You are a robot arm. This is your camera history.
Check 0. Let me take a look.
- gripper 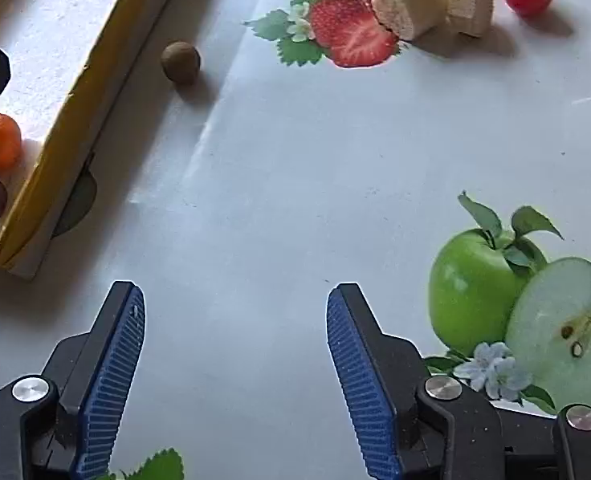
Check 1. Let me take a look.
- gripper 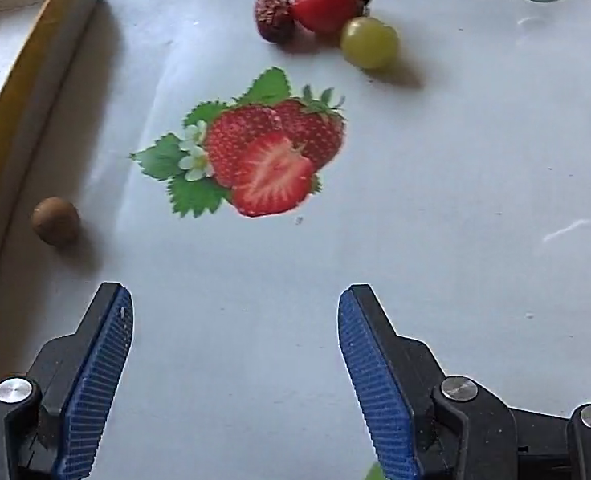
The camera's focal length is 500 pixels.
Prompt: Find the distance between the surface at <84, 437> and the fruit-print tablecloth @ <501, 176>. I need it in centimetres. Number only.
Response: 16.9

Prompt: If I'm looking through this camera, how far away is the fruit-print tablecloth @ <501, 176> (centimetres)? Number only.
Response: 18.3

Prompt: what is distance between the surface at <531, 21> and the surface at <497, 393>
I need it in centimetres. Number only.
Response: 17.0

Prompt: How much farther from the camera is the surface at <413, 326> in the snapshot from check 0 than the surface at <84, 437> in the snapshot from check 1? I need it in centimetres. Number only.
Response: 10.1

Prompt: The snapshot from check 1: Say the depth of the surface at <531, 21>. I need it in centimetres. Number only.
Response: 20.5

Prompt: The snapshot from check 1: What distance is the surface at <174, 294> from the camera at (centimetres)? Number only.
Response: 19.0

